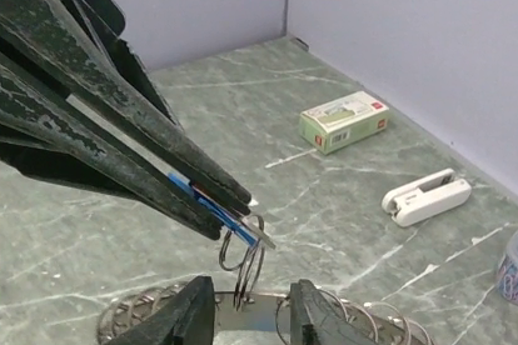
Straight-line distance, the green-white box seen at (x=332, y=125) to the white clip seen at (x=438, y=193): 0.158 m.
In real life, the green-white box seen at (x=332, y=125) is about 0.118 m long.
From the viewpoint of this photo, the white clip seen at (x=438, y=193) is 0.554 m away.
